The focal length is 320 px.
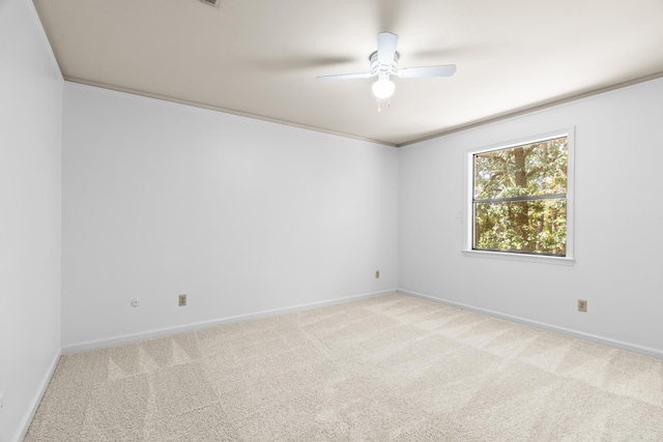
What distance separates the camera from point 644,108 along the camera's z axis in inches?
106

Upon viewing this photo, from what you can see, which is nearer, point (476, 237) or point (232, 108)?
point (232, 108)

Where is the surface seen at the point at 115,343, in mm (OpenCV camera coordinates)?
(-1978, 1119, 2889)

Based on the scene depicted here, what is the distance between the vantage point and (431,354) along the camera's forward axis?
8.96ft

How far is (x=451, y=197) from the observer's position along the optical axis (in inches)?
168

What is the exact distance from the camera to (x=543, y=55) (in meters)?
2.29

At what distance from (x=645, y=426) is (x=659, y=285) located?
1.42 m

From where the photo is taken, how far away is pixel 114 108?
2893 mm

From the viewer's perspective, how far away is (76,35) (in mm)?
2084

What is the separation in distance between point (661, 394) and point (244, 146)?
160 inches

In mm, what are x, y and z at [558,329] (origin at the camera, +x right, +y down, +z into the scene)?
(2305, 1103, 3197)

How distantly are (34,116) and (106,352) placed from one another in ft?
6.38

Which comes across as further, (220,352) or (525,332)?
(525,332)

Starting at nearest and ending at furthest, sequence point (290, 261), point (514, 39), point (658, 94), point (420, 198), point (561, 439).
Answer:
point (561, 439) < point (514, 39) < point (658, 94) < point (290, 261) < point (420, 198)

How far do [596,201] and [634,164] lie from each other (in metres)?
0.41

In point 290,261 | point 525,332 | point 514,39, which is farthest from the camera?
point 290,261

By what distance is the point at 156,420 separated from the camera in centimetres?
181

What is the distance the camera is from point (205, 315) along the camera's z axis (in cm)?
336

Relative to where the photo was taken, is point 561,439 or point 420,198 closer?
point 561,439

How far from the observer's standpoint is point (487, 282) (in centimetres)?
385

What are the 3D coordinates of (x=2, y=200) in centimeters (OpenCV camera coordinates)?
(-155, -10, 148)

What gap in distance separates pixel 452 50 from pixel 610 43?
3.42 ft

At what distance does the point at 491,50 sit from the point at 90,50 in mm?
2853
